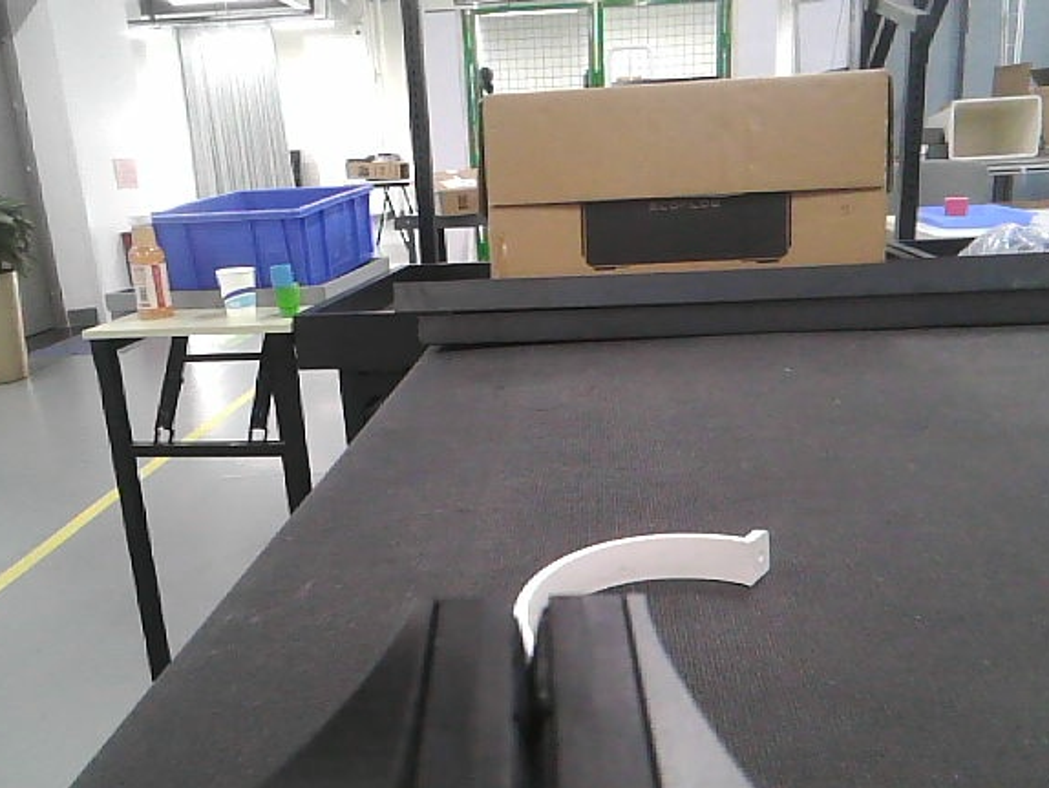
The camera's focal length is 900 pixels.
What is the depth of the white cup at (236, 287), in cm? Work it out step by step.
Actual size ~ 9.0 cm
Edges: (236, 267), (236, 317)
Size in the image = 317 - 267 = 50 px
Distance from the camera = focal length * actual size / size in the image = 900 * 9.0 / 50 = 162.0 cm
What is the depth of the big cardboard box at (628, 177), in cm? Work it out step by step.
Actual size ~ 46.3 cm
Edges: (488, 184), (886, 166)
Size in the image = sqrt((886 - 488)**2 + (184 - 166)**2) = 398 px
Distance from the camera = focal length * actual size / size in the image = 900 * 46.3 / 398 = 104.7 cm
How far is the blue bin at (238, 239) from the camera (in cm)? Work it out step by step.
Actual size ~ 45.0 cm
Edges: (159, 244), (371, 232)
Size in the image = sqrt((371 - 159)**2 + (244 - 232)**2) = 212 px
Distance from the camera = focal length * actual size / size in the image = 900 * 45.0 / 212 = 191.0 cm
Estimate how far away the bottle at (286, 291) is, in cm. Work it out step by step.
Actual size ~ 9.0 cm
Edges: (279, 266), (294, 315)
Size in the image = sqrt((294 - 279)**2 + (315 - 266)**2) = 51 px
Distance from the camera = focal length * actual size / size in the image = 900 * 9.0 / 51 = 158.8 cm
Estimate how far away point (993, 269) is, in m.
1.025
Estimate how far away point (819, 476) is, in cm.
63.5
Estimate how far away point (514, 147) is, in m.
1.084
